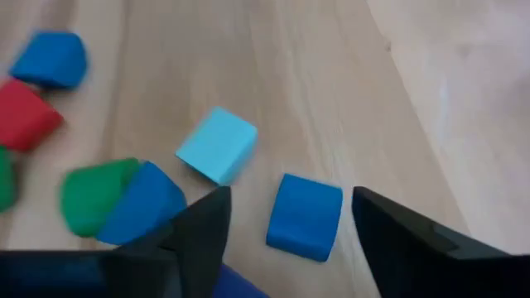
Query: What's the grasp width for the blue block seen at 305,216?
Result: About 3.1 centimetres across.
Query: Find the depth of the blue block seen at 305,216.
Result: Roughly 12.7 centimetres from the viewpoint.
